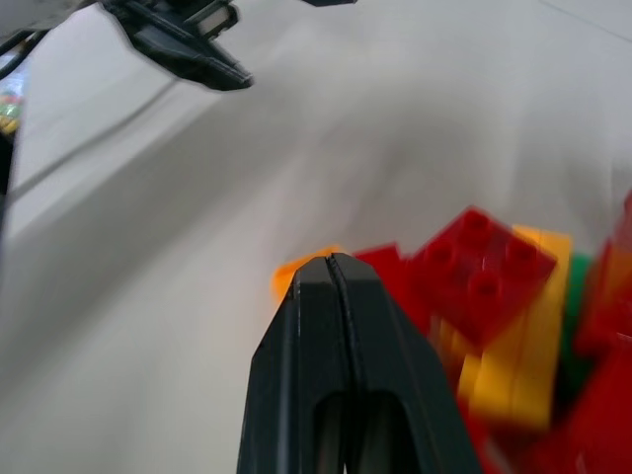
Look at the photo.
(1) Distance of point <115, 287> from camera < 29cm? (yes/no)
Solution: yes
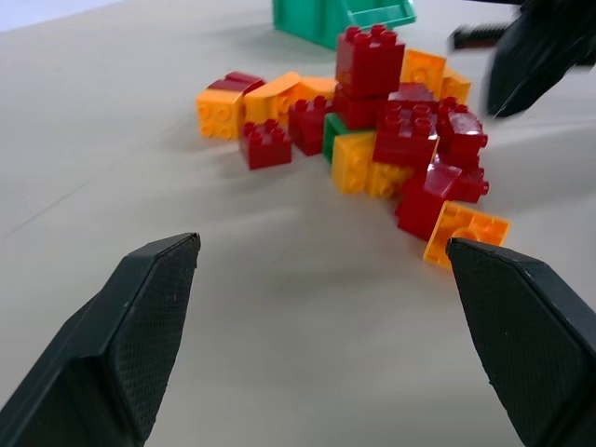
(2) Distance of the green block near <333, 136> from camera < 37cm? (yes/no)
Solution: yes
